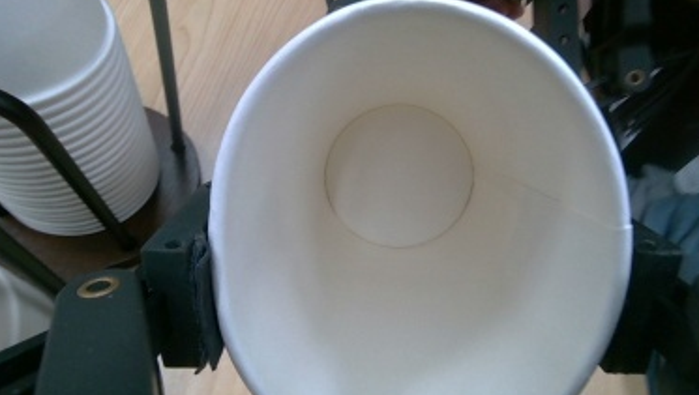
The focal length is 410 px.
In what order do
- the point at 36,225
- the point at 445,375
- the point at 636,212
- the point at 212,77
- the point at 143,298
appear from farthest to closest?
1. the point at 636,212
2. the point at 212,77
3. the point at 36,225
4. the point at 445,375
5. the point at 143,298

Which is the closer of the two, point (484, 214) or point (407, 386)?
point (407, 386)

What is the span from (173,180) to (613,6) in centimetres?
21.8

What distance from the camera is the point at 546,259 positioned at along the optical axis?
0.08 meters

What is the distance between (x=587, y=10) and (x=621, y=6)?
1.2 cm

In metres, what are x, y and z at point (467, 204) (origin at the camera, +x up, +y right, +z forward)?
(-0.002, 0.036, 0.124)

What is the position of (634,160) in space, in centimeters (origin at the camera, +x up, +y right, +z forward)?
(3.9, 29.9, 42.7)

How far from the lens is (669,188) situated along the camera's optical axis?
1.161 feet

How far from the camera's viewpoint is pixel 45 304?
16.5 cm

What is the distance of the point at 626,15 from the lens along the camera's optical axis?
136 mm

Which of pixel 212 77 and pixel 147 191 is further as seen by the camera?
pixel 212 77

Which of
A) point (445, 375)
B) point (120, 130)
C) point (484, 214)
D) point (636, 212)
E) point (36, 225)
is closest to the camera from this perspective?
point (445, 375)

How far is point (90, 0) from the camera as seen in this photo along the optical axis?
5.29 inches

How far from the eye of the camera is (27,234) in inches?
7.71

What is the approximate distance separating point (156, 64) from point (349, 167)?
220 mm

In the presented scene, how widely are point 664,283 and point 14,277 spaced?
0.655 ft

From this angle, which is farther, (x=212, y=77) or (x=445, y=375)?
(x=212, y=77)

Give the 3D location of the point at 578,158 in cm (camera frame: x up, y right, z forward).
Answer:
(0.7, 4.1, 7.2)

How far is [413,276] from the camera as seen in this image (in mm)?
119

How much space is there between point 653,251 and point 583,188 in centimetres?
1.5

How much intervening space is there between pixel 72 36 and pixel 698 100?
0.48m

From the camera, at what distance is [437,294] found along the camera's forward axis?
105mm

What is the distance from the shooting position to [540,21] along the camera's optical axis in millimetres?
145
